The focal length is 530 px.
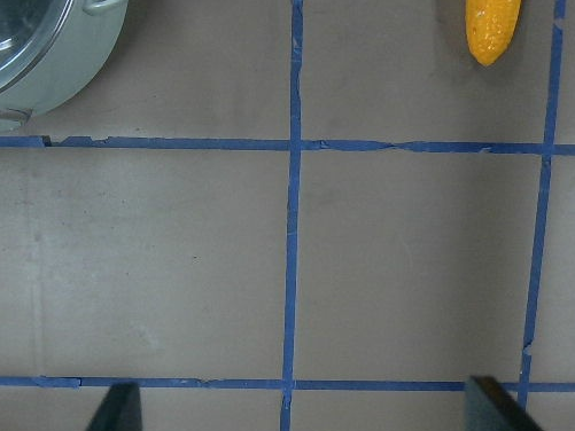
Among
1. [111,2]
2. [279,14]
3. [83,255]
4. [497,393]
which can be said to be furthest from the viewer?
[83,255]

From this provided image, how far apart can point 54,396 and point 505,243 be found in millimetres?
468

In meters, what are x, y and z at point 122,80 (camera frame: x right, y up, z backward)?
(-0.151, 0.123, -0.475)

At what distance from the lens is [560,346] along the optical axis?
1.779ft

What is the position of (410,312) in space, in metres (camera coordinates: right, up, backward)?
(0.120, -0.094, -0.528)

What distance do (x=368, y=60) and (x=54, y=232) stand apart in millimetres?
336

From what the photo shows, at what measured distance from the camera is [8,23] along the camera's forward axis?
412 millimetres

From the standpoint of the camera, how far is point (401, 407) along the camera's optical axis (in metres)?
0.55

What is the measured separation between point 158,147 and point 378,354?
0.29m

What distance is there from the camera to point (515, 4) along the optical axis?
17.58 inches

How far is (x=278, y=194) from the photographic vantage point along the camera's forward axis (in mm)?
501

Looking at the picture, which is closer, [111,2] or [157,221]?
[111,2]

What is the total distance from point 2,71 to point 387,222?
347 mm

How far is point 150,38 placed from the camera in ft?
1.54

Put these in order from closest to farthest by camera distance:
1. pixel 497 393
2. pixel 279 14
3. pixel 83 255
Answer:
pixel 497 393 → pixel 279 14 → pixel 83 255

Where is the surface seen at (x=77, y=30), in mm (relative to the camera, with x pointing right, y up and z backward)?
(-144, 127, -353)

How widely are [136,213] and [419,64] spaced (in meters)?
0.30

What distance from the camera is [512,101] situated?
1.626 feet

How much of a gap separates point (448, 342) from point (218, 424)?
0.24 m

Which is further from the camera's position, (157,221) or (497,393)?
(157,221)

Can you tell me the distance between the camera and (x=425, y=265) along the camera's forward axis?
20.46 inches

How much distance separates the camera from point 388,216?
510 mm

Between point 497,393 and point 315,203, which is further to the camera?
point 315,203
